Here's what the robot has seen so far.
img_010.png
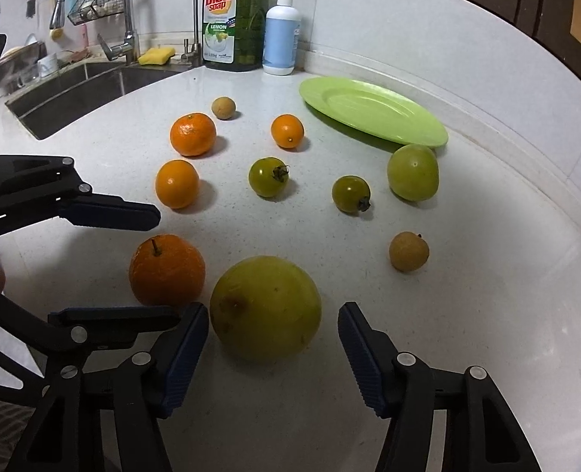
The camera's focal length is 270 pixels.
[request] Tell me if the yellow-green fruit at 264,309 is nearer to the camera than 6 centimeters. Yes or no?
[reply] No.
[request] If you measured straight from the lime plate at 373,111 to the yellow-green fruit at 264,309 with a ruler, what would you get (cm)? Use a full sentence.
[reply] Between the lime plate at 373,111 and the yellow-green fruit at 264,309, the distance is 34.6 centimeters.
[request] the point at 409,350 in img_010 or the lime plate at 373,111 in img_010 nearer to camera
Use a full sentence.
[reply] Of the point at 409,350 in img_010 and the lime plate at 373,111 in img_010, the camera is closer to the point at 409,350 in img_010.
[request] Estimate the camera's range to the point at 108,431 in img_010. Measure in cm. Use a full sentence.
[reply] The point at 108,431 in img_010 is at a depth of 7.9 centimeters.
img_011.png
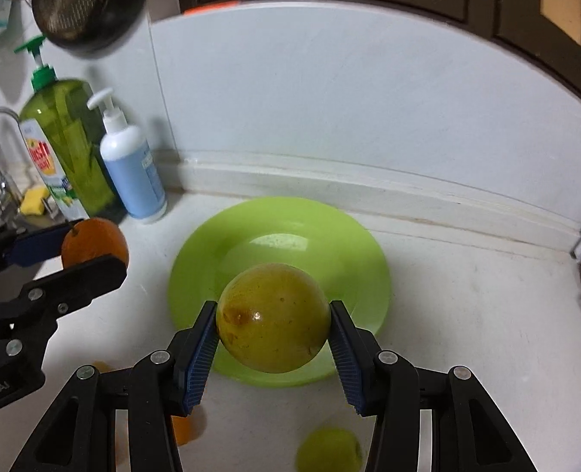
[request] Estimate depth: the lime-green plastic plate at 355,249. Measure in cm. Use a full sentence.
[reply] Relative to the camera, the lime-green plastic plate at 355,249 sits at a depth of 28.0 centimeters.
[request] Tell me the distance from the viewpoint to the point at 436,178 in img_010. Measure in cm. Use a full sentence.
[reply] The photo places the point at 436,178 in img_010 at a depth of 19.0 centimeters.
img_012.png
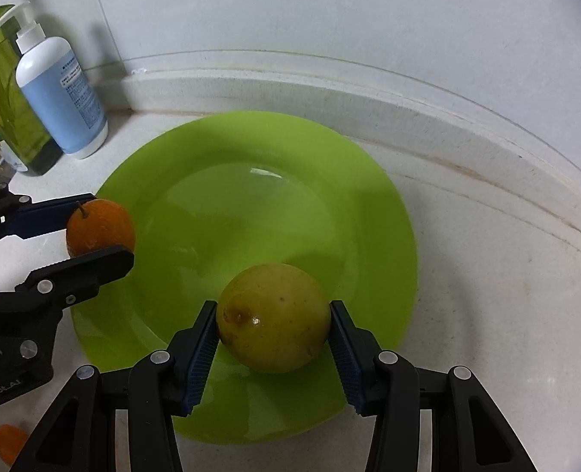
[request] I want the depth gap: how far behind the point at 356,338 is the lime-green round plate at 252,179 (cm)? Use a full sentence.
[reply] Along the optical axis, the lime-green round plate at 252,179 is offset behind the point at 356,338 by 9.0 centimeters.
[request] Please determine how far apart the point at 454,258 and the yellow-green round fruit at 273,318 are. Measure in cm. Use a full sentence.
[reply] The point at 454,258 and the yellow-green round fruit at 273,318 are 14.1 centimeters apart.
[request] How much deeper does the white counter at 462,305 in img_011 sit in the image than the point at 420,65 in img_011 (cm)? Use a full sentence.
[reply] The depth of the white counter at 462,305 in img_011 exceeds that of the point at 420,65 in img_011 by 4.3 centimeters.
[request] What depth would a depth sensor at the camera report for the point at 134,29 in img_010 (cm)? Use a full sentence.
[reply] The estimated depth of the point at 134,29 in img_010 from the camera is 45.7 centimeters.
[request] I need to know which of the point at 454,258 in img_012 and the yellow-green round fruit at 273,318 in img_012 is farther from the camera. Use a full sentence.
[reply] In terms of distance to the camera, between the point at 454,258 in img_012 and the yellow-green round fruit at 273,318 in img_012 the larger belongs to the point at 454,258 in img_012.
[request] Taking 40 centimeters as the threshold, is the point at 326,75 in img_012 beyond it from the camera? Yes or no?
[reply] No.
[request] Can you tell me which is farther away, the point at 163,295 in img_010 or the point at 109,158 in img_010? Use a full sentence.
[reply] Between the point at 163,295 in img_010 and the point at 109,158 in img_010, the object deeper in the scene is the point at 109,158 in img_010.
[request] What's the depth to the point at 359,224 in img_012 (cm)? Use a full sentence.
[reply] Looking through the camera, the point at 359,224 in img_012 is about 15.6 centimeters away.
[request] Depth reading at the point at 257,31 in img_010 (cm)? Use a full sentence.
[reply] Looking through the camera, the point at 257,31 in img_010 is about 36.9 centimeters away.
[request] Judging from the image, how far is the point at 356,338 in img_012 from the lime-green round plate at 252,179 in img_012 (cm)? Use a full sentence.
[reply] The estimated distance from the lime-green round plate at 252,179 in img_012 to the point at 356,338 in img_012 is 12.8 centimeters.
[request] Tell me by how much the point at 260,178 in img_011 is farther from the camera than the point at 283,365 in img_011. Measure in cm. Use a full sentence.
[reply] The extra depth of the point at 260,178 in img_011 over the point at 283,365 in img_011 is 23.9 centimeters.
